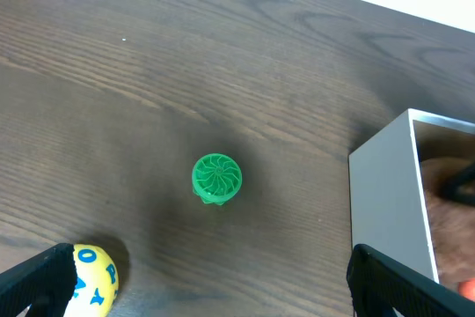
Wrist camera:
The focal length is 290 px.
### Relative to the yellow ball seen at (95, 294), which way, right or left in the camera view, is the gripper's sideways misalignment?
Right

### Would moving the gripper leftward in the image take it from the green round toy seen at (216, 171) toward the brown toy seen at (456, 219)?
No

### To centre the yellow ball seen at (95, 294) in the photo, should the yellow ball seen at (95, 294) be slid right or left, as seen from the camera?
Right

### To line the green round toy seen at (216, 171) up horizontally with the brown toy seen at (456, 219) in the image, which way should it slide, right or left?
Right

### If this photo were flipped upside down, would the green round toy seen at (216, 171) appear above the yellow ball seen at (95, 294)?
No

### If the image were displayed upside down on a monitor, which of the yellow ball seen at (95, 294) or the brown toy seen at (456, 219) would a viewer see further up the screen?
The yellow ball

